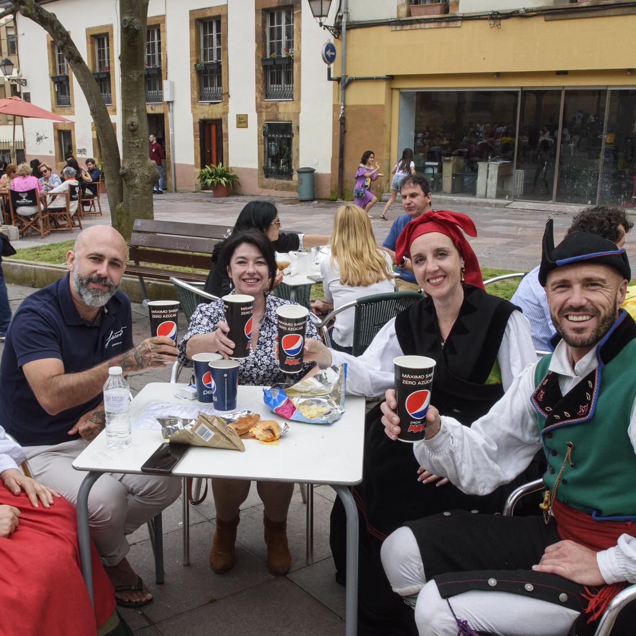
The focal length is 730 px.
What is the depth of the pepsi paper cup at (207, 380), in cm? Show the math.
Opposite edges: (211, 352), (200, 402)
Real size ~ 18.6 cm
Size in pixels = sqrt((211 - 200)**2 + (402 - 352)**2) = 51 px
Distance from the camera = focal length * real size / size in pixels = 730 * 18.6 / 51 = 266.2 cm
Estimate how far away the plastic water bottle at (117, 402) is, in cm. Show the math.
Opposite edges: (116, 366), (117, 449)
Real size ~ 26.8 cm
Size in pixels = sqrt((117 - 116)**2 + (449 - 366)**2) = 83 px
Distance from the camera = focal length * real size / size in pixels = 730 * 26.8 / 83 = 235.7 cm
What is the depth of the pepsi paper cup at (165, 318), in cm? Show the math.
Opposite edges: (173, 300), (173, 341)
Real size ~ 15.0 cm
Size in pixels = 341 - 300 = 41 px
Distance from the camera = focal length * real size / size in pixels = 730 * 15.0 / 41 = 267.1 cm
